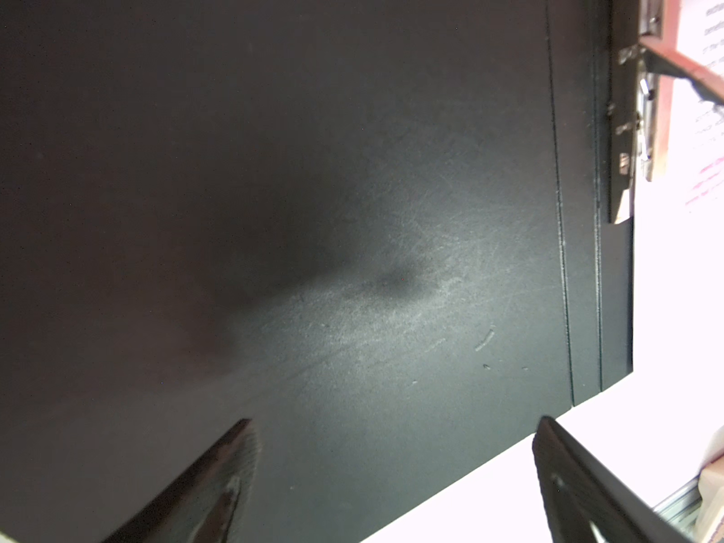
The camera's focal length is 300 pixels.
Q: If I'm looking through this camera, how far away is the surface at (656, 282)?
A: I'd estimate 0.155 m.
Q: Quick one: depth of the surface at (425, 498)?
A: 0.169 m or so.
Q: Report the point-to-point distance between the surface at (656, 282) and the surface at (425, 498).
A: Close to 0.173 m.
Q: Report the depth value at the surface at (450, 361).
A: The camera is 0.139 m from the surface at (450, 361).
